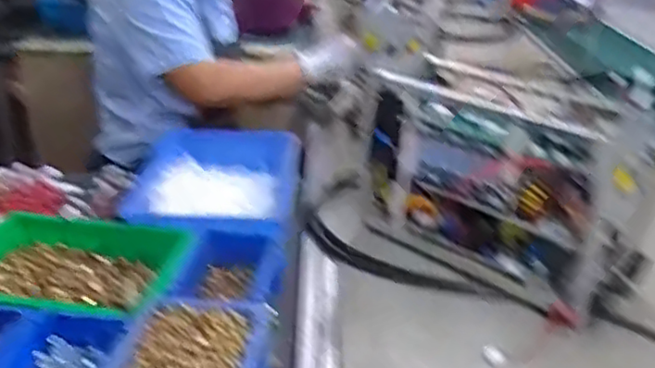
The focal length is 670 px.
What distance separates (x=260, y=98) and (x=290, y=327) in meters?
0.681

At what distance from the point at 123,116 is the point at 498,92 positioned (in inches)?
32.65

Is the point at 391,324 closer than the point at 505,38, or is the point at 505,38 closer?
the point at 391,324

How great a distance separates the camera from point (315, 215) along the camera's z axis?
1004mm

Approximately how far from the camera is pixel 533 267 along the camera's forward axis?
831mm

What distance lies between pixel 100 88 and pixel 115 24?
166mm

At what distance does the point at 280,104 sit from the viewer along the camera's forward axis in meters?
1.439

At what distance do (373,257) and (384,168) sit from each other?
0.418 ft

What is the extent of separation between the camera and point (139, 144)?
4.713 ft

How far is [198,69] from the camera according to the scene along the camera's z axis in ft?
3.984

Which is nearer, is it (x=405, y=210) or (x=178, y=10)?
(x=405, y=210)

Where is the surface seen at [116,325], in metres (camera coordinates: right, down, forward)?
(-0.204, 0.137, 0.646)

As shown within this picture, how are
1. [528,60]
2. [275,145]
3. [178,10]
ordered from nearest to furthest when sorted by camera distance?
[275,145], [178,10], [528,60]

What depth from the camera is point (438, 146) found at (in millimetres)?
890

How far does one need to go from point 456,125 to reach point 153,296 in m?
0.436

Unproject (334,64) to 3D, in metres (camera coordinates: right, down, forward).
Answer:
(0.014, -0.234, 1.312)

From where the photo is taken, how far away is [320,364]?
750 millimetres

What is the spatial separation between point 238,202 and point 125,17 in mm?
489

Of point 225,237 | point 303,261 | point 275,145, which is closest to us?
point 225,237

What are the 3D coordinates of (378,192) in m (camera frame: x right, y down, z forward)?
(0.076, 0.013, 1.002)

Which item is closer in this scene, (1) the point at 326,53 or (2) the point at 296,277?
(2) the point at 296,277

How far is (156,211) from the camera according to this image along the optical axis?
86.2cm

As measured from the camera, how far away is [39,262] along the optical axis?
2.638 ft
